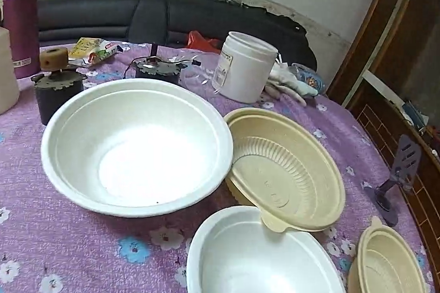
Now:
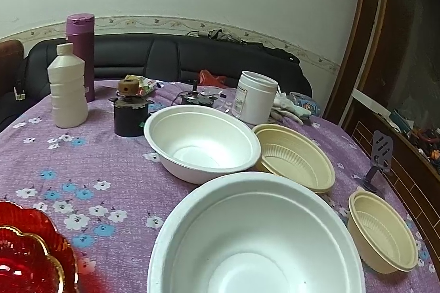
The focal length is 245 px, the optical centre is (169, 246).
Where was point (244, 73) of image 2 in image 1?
[231, 35]
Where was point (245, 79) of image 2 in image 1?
[232, 42]
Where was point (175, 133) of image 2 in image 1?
[108, 122]
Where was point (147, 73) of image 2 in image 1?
[130, 33]
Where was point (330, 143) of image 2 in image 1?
[337, 135]
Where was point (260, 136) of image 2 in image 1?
[238, 125]
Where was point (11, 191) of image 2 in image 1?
out of view
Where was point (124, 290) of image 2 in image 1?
out of view
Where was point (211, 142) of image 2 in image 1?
[162, 136]
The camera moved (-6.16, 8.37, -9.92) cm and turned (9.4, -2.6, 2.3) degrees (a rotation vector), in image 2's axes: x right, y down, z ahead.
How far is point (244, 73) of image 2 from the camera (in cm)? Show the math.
In image 1: (231, 35)
Lens distortion: too large to triangulate
Estimated depth ~ 39.4 cm
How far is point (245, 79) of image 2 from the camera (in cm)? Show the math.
In image 1: (232, 42)
Lens distortion: too large to triangulate
Estimated depth ~ 39.5 cm
